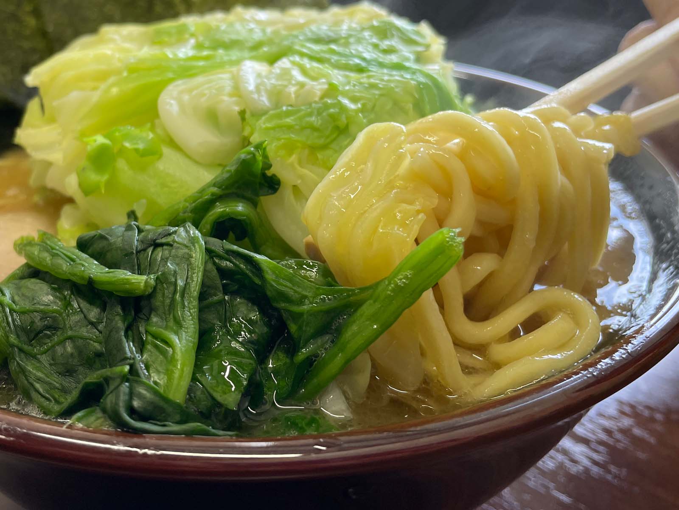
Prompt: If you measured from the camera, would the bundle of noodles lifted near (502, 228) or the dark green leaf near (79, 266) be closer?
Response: The dark green leaf

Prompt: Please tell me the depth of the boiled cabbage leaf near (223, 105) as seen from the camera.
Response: 0.251 m

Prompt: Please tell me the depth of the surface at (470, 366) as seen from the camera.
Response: 0.195 m

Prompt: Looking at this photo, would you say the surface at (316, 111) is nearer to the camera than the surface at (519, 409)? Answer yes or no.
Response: No

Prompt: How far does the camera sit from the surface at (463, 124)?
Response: 0.200 m

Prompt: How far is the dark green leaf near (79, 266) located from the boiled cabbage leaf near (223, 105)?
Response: 0.088 m

